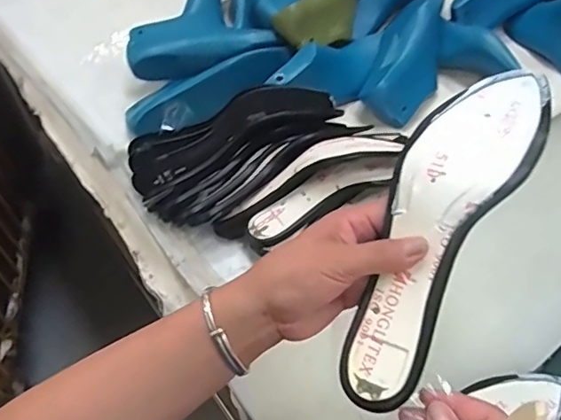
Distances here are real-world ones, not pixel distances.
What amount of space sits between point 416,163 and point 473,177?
1.49 inches

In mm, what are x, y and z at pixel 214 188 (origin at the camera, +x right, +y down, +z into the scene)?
(-82, -27, 675)

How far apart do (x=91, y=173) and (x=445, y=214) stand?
56.8 cm

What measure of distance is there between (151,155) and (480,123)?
45.7 centimetres

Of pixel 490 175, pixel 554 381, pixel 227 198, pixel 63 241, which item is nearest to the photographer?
pixel 490 175

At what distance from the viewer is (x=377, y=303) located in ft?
1.144

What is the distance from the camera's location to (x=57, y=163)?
1.653 meters

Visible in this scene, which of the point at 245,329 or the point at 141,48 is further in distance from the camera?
the point at 141,48

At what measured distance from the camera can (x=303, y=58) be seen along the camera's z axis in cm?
74.9

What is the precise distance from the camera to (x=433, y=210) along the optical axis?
34.1 centimetres

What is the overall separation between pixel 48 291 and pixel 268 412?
4.391 ft

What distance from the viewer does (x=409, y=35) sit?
0.780m

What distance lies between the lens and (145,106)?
0.765 meters

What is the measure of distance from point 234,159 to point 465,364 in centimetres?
36.4

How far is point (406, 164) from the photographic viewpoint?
14.08 inches

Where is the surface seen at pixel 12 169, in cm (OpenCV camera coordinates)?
(-78.1, -11.9, 159.5)

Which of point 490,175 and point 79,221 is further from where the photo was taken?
point 79,221

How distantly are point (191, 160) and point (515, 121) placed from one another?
17.43 inches

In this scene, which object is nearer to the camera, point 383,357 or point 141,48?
point 383,357

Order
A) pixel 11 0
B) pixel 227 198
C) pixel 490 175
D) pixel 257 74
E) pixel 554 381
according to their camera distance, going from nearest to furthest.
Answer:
pixel 490 175, pixel 554 381, pixel 227 198, pixel 257 74, pixel 11 0

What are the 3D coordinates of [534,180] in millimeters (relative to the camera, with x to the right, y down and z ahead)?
(312, -36, 645)

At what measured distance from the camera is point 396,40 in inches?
31.48

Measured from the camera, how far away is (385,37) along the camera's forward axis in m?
0.848
